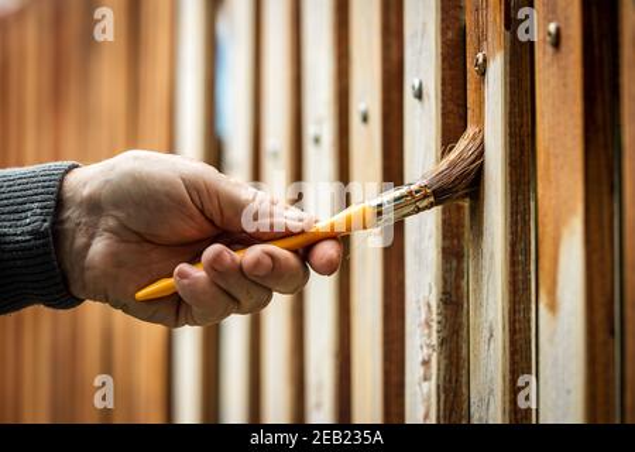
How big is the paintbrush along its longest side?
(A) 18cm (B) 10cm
(A) 18cm
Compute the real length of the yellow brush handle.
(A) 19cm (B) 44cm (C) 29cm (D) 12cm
(D) 12cm
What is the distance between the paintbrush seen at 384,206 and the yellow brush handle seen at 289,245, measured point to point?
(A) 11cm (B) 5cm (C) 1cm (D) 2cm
(B) 5cm
